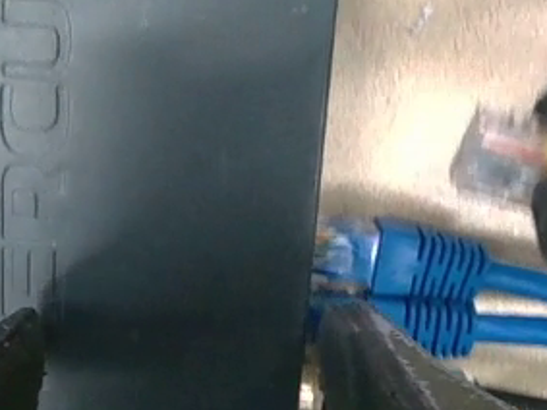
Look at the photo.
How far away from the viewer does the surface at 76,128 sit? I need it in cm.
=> Depth: 14.0 centimetres.
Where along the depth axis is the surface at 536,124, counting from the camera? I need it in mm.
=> 111 millimetres, roughly.
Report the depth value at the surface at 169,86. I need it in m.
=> Estimated at 0.139 metres.
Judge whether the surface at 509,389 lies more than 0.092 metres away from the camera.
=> Yes
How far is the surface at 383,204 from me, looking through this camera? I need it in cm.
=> Estimated at 17.2 centimetres.
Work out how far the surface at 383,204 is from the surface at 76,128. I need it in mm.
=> 66 millimetres or so.
